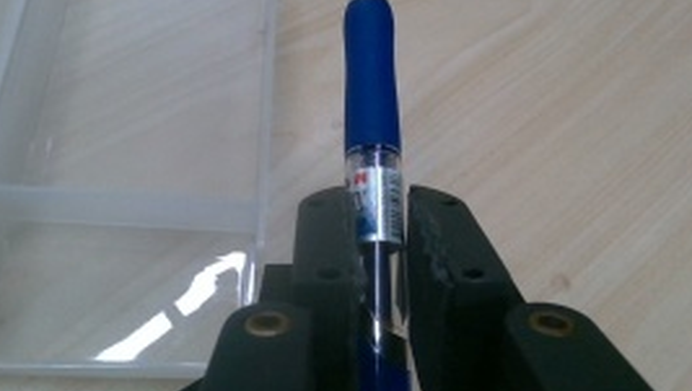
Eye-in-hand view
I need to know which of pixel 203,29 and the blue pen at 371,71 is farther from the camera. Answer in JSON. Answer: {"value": "pixel 203,29"}
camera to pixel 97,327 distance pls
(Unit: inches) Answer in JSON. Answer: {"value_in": 6}
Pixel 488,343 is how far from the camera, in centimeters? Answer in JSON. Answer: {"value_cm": 8}
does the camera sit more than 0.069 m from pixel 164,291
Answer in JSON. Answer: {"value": true}
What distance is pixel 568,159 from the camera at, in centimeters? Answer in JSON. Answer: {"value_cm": 20}
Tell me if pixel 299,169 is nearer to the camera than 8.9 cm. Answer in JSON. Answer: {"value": false}
